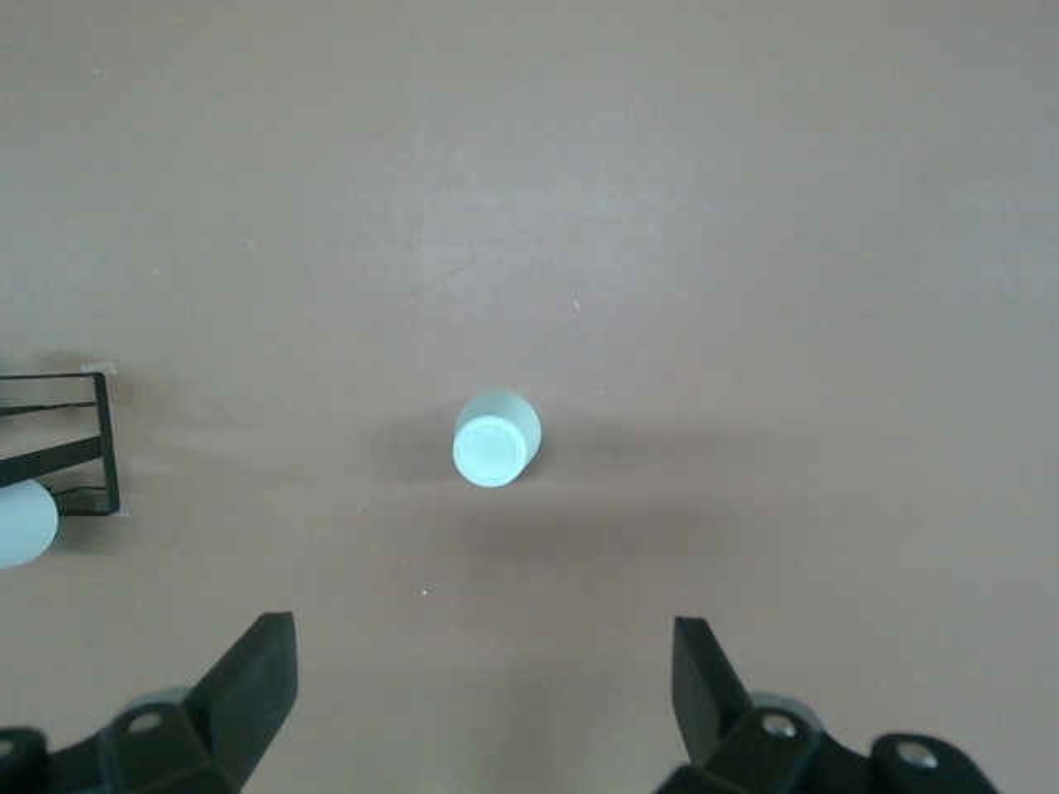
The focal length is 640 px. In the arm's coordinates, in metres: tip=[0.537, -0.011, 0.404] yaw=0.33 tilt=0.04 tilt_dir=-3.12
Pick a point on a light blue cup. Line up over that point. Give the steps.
Light blue cup: at (498, 425)
Spot straight below the gripper: (532, 424)
Error right in the image ≈ -0.024 m
Error up in the image ≈ 0.006 m
Image right, in the arm's axes = (cos(yaw), sin(yaw)) = (cos(0.33), sin(0.33)) = (0.946, 0.324)
Image up, in the arm's axes = (-sin(yaw), cos(yaw)) = (-0.324, 0.946)
Move = error right × image right + error up × image up = -0.024 × (0.946, 0.324) + 0.006 × (-0.324, 0.946) = (-0.025, -0.002) m
New position = tip + move = (0.537, -0.011) + (-0.025, -0.002) = (0.512, -0.013) m
Length of the move = √((-0.025)² + (-0.002)²) = 0.025 m
Lined up before moving (within 0.02 m)? 0.025 ≥ 0.02, so no
